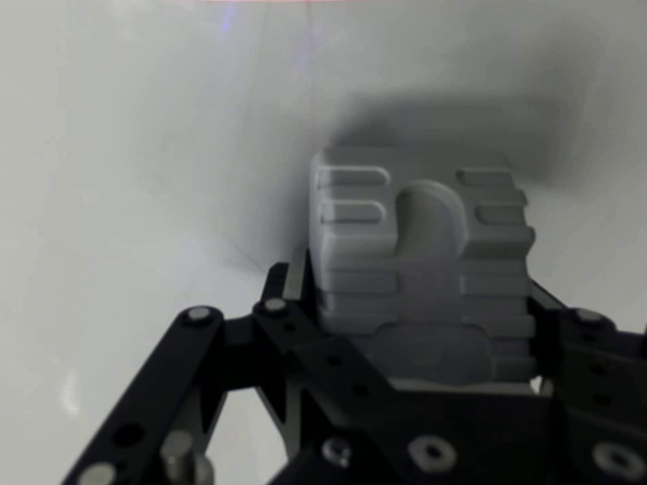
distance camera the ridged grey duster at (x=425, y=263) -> 134 millimetres
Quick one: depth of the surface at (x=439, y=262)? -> 135 millimetres
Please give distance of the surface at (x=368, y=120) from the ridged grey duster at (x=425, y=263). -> 55 millimetres
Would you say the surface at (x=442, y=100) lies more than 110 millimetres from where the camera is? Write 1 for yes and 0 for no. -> 1
